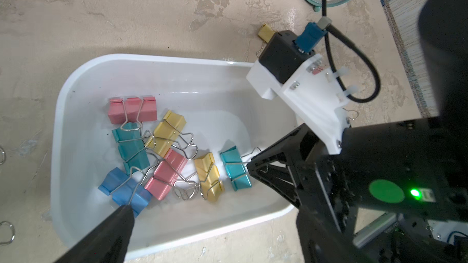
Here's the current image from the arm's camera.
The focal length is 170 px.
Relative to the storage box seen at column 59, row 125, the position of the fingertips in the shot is lower.
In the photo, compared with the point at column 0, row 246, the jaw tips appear higher.
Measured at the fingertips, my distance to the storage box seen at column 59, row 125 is 13.1 cm.
